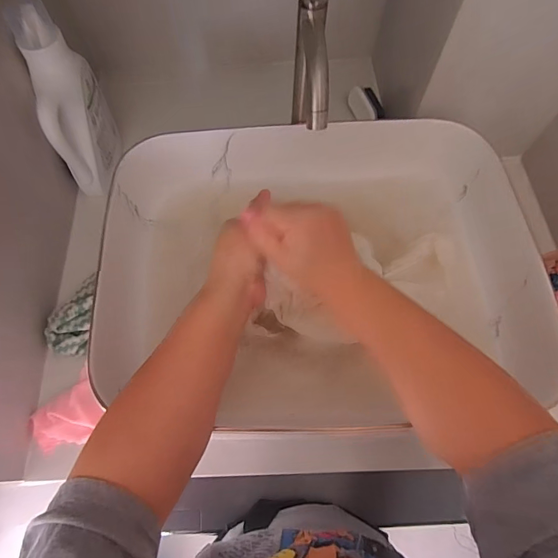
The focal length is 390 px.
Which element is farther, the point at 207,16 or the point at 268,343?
the point at 207,16

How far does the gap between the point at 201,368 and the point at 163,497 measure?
107 millimetres

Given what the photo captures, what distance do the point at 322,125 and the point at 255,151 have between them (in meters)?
0.168

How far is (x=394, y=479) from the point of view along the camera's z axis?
0.684 metres

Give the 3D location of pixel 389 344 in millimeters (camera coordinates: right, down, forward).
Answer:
(100, 60, 360)

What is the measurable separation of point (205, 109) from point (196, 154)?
34.9 centimetres

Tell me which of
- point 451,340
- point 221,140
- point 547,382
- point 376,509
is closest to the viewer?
point 451,340

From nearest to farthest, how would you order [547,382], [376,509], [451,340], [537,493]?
[537,493], [451,340], [547,382], [376,509]

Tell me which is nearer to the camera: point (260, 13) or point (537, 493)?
point (537, 493)

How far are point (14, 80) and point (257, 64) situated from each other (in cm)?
45.6

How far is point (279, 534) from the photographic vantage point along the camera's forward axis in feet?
1.321

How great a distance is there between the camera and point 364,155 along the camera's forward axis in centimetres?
55.8

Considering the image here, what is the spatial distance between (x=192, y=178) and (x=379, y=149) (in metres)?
0.267

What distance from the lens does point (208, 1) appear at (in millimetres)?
720

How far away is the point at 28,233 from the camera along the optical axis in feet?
2.024

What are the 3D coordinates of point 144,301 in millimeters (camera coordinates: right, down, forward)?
(-185, 32, 523)

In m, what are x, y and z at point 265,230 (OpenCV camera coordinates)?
(-0.013, -0.042, 0.346)

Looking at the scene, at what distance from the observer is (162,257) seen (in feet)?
1.904

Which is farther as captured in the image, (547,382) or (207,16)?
(207,16)

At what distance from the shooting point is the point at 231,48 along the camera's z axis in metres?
0.777

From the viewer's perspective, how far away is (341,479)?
2.349 ft

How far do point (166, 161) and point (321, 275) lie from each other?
0.315 m

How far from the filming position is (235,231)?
34.9 cm
